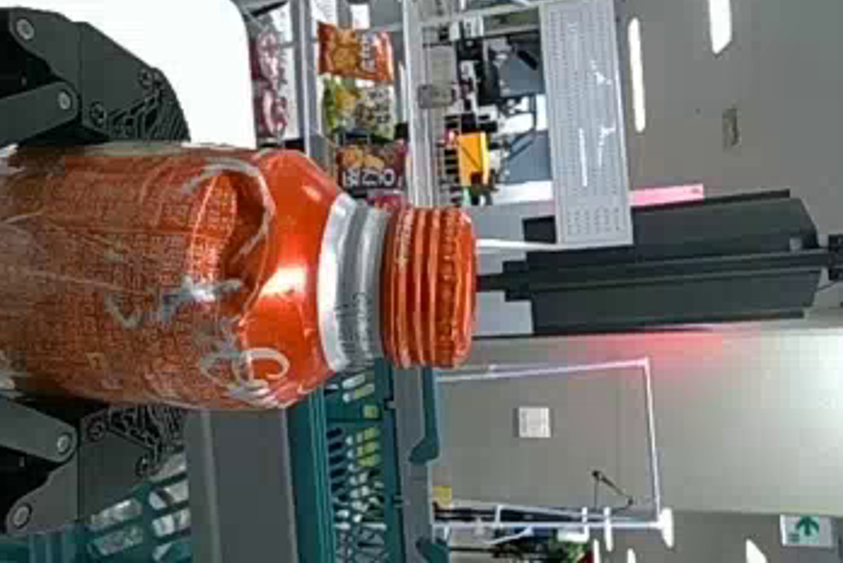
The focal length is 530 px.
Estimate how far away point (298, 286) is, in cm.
12.2
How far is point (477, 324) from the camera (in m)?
2.239
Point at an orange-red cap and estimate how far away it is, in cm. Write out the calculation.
Location: (428, 276)
Opposite edges: (428, 209), (428, 363)
Apparent size = 363 - 209 = 154 px
Actual size ≈ 3.8 cm
Depth = focal length * actual size / apparent size = 530 * 3.8 / 154 = 13.1 cm
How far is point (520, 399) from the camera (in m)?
2.187
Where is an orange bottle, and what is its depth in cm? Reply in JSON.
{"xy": [175, 274], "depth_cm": 11.8}
